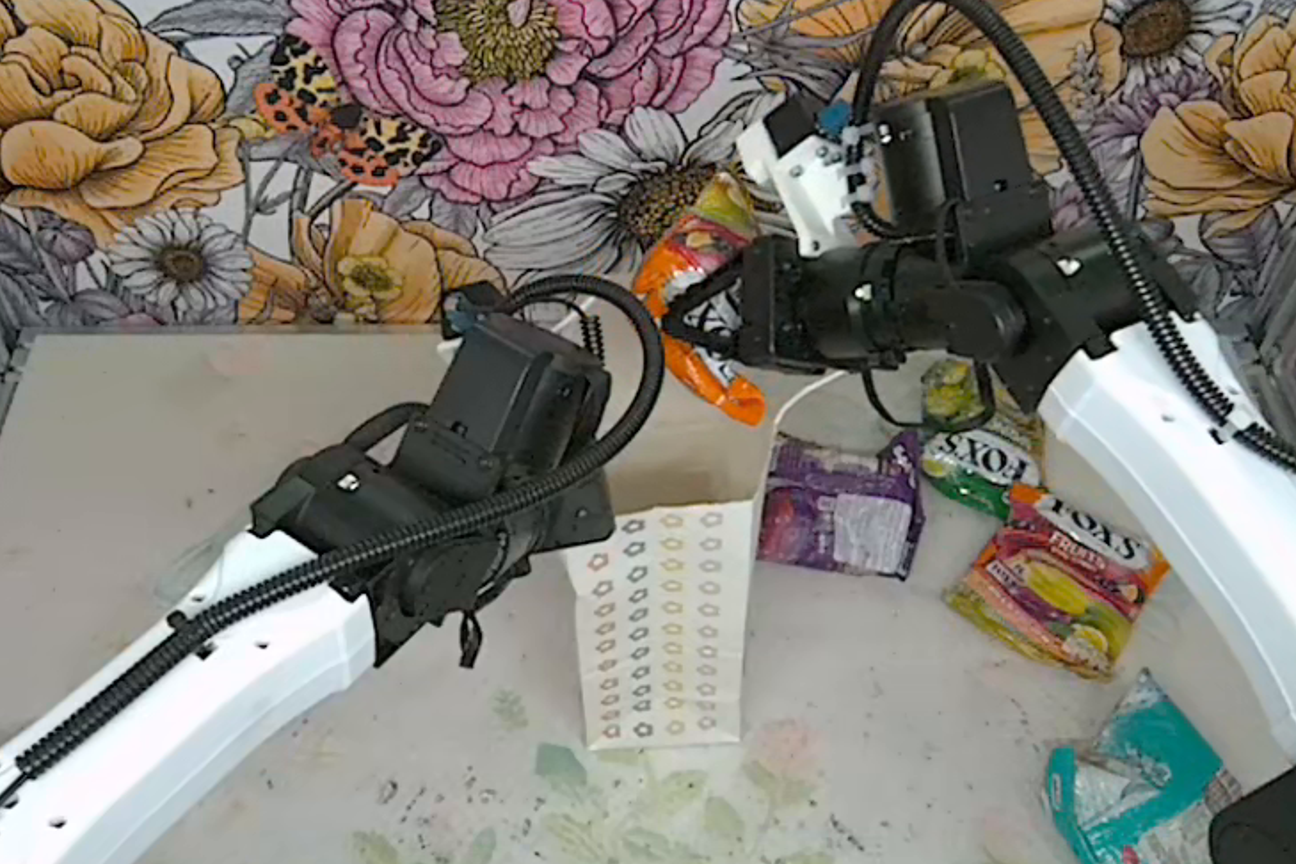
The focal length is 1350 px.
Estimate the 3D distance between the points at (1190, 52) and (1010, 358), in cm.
61.4
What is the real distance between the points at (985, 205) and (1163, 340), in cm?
11.4
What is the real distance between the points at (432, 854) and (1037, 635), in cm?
47.2
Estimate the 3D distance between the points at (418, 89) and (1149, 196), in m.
0.634
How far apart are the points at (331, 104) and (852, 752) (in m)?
0.649
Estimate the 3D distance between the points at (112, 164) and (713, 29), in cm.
51.2
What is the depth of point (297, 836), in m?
0.943
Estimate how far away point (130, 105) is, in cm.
109.0
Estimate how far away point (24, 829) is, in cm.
44.9
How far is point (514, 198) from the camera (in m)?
1.158
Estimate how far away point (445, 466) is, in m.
0.596
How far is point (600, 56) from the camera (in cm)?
105.8
